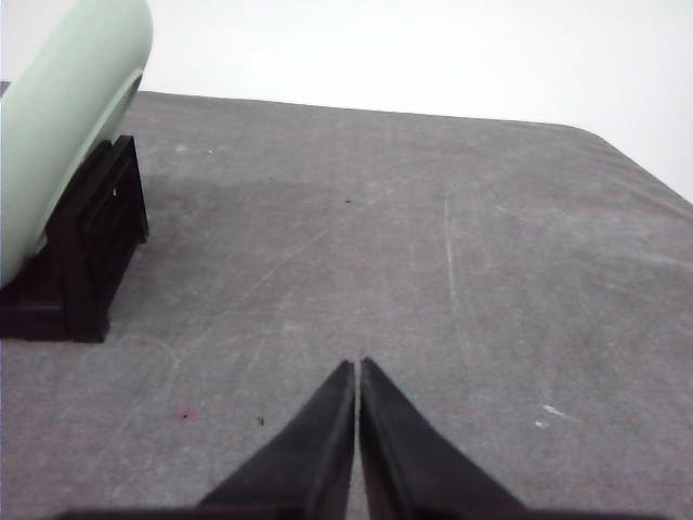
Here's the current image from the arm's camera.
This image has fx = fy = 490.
How far is the spot at (181,272) from me, looking through this camera? Use centimetres. Format: JSON
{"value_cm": 33.7}

Which is further into the scene, the spot at (262,98) or the spot at (561,290)? Format: JSON
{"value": "spot at (262,98)"}

I want to know how far the spot at (637,407) is from the camera. Use centimetres. Format: JSON
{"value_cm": 27.4}

closest to cam between the spot at (178,48) and the spot at (50,238)? Format: JSON
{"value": "spot at (50,238)"}

In this picture, how far from the camera is the spot at (493,29)? Use centimetres. Format: JSON
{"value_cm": 64.2}

How far is the spot at (493,29) to the spot at (178,48)? Use centimetres. Format: JSON
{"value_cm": 40.9}

